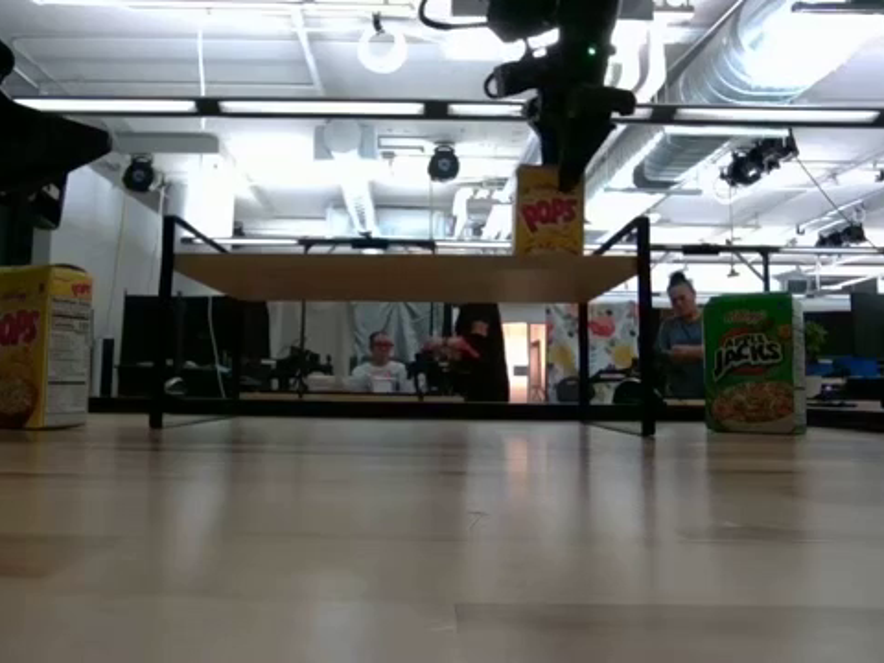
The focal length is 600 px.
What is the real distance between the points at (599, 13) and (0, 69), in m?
0.51
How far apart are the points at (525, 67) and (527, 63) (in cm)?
0.4
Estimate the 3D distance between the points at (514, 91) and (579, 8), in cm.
9.7
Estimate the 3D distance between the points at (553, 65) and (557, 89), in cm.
2.3
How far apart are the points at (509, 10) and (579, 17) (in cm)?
8.2
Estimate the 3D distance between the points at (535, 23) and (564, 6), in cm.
3.6
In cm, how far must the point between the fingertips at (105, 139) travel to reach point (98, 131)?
0.6
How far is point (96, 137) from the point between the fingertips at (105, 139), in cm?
0.6
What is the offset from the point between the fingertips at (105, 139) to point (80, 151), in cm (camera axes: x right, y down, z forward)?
-1.4, 0.9, -0.4
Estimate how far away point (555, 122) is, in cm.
59.7
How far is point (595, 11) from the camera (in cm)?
58.1
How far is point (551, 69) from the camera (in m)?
0.59
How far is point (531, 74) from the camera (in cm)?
57.7
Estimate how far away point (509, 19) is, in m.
0.64
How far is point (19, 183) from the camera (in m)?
0.39
